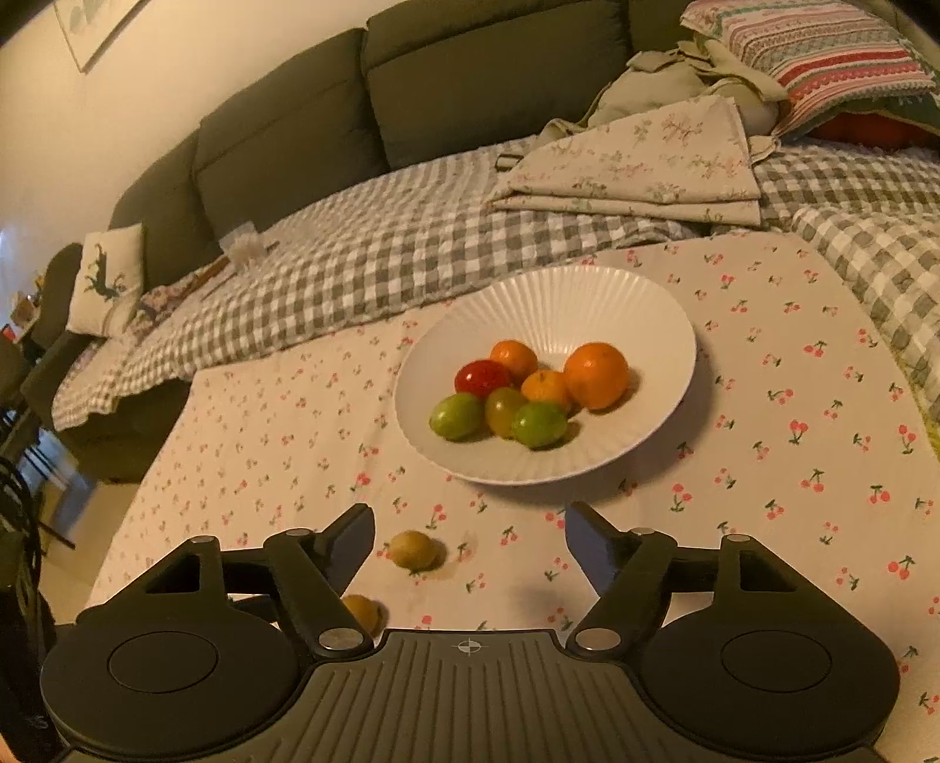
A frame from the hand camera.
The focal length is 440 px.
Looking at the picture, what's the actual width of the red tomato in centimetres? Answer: 2.5cm
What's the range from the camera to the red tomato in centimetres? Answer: 29.3cm
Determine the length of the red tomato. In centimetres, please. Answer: 3.7cm
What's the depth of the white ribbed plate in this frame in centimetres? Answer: 35.0cm
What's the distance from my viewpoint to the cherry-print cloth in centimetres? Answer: 20.9cm
